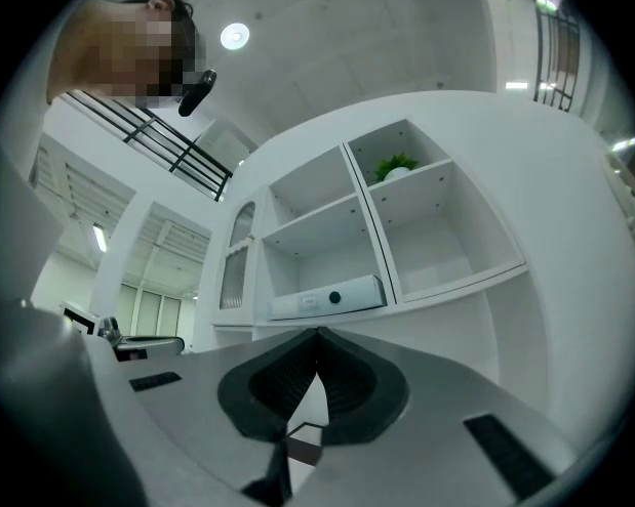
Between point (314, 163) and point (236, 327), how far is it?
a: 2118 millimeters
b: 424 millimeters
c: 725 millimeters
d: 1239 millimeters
c
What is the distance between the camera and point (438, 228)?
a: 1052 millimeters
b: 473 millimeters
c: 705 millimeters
b
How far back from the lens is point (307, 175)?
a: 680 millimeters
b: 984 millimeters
a
